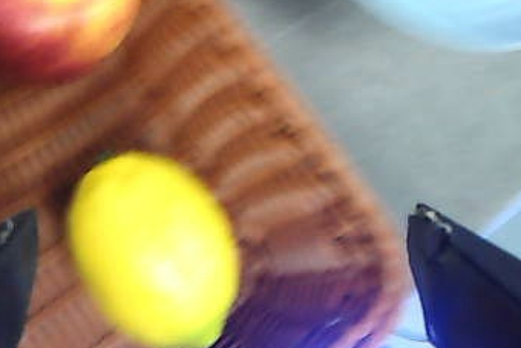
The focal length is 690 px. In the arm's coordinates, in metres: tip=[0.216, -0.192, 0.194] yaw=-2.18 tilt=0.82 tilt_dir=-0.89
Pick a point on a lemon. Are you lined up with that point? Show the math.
Lemon: pixel (150, 241)
Spot straight below the gripper: (126, 309)
Offset right in the image ~ 0.007 m
Offset up in the image ~ 0.023 m
Image right, in the arm's axes = (cos(yaw), sin(yaw)) = (cos(-2.18), sin(-2.18)) = (-0.572, -0.820)
Image up, in the arm's axes = (-sin(yaw), cos(yaw)) = (0.820, -0.572)
Move = offset right * image right + offset up * image up = 0.007 * (-0.572, -0.820) + 0.023 * (0.820, -0.572) = (0.015, -0.019) m
Goal = tip + move = (0.216, -0.192) + (0.015, -0.019) = (0.231, -0.211) m
Length of the move = sqrt(0.015**2 + (-0.019)**2) = 0.024 m
Lined up (within 0.02 m)? 0.024 >= 0.02, so no
